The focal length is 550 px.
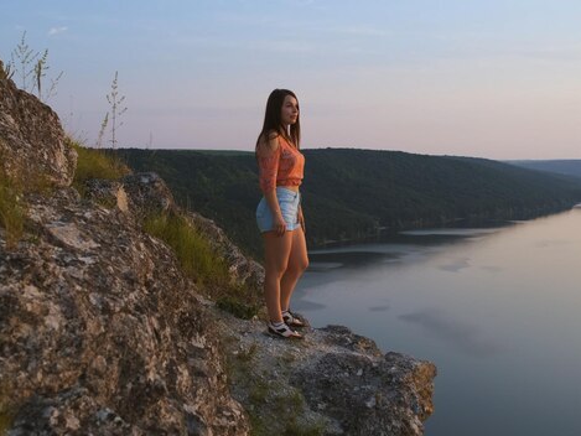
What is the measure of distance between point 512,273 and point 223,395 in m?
61.6

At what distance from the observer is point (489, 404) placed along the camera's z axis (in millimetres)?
31880

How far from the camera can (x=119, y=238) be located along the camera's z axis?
3.43 metres

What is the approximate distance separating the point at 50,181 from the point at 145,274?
3.04 feet

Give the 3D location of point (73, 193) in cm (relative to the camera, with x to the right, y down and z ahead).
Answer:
(-145, -16, 366)

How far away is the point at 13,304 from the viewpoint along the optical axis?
2399 millimetres

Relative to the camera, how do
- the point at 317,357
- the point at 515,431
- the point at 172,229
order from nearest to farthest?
the point at 317,357 < the point at 172,229 < the point at 515,431

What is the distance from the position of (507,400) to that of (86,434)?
34.5 metres

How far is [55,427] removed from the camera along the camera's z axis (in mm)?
2163

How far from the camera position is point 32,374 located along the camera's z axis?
7.55 feet

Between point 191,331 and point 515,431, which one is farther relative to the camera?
point 515,431

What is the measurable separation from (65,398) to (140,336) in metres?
0.61

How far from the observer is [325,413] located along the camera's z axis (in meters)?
4.53

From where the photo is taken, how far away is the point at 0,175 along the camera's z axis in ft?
10.2

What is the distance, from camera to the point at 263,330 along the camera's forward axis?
5.67 meters

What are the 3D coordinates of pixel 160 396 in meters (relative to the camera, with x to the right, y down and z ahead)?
(-0.66, 0.90, 2.77)

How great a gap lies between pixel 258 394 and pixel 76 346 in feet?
7.08

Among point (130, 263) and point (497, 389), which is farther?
point (497, 389)

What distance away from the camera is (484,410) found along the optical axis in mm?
31064

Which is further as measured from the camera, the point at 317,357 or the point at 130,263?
the point at 317,357

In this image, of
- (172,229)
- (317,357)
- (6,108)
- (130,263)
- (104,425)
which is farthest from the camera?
(172,229)

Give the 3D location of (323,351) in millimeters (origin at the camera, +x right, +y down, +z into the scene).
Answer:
(331, 1320, 5443)

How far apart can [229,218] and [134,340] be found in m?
67.9
